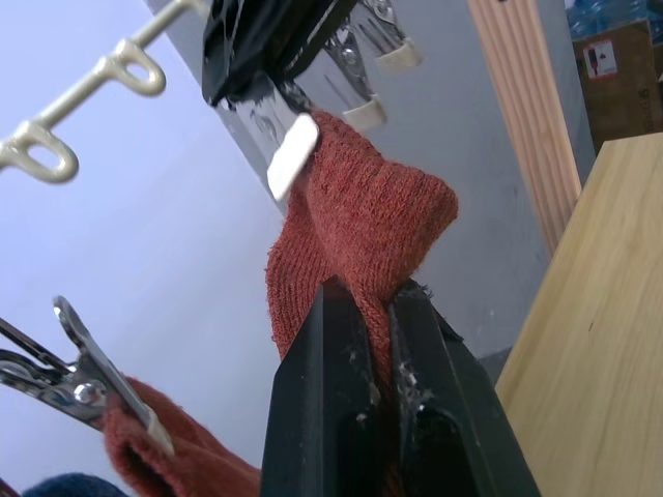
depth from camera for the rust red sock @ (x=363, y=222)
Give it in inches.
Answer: 3.2 inches
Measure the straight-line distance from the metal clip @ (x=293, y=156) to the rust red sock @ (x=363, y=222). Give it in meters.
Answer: 0.031 meters
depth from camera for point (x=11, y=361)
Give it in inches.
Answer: 4.7 inches
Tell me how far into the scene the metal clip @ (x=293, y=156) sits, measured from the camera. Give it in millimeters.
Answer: 101 millimeters
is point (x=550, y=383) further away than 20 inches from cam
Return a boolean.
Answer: false
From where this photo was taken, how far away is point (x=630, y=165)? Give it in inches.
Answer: 14.5 inches
